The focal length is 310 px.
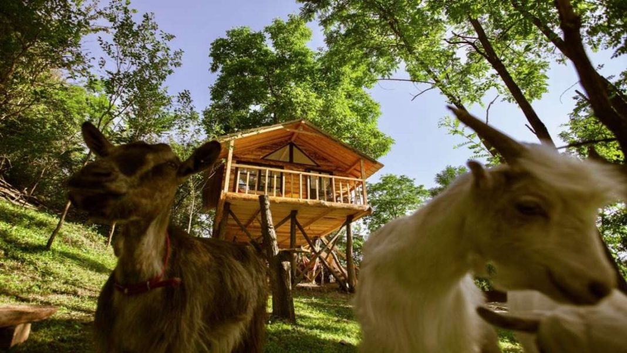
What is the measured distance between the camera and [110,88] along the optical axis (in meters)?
9.77

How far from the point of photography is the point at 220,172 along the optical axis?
17.4 meters

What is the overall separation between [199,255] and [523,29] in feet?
20.4

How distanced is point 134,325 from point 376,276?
1676 millimetres

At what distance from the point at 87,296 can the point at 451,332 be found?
835 centimetres

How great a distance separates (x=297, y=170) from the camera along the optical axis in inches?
660

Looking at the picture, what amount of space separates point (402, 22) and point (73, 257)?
1349 centimetres

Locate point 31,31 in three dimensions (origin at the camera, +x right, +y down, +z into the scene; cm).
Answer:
(-690, -355, 768)

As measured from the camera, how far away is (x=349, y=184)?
16.2 m

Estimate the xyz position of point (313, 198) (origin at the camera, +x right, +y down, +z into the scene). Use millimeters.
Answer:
(-18, 1295, 18688)

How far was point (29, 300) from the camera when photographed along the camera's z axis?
6.02 m

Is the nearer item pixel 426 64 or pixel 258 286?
pixel 258 286

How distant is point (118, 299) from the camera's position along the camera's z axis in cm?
220

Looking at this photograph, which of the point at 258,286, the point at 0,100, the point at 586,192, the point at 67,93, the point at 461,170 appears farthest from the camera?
the point at 461,170

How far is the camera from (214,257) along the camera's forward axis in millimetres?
2975

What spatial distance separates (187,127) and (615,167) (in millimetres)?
11885

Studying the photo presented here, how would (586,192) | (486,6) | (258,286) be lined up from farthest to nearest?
1. (486,6)
2. (258,286)
3. (586,192)

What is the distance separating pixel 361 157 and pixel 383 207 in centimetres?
1432

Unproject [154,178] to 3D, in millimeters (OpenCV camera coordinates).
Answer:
(-1103, 12, 2176)

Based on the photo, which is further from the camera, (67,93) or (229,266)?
(67,93)

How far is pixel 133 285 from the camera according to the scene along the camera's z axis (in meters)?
2.12

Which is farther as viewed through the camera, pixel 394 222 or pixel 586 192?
pixel 394 222

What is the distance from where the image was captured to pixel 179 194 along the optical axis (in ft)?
62.7
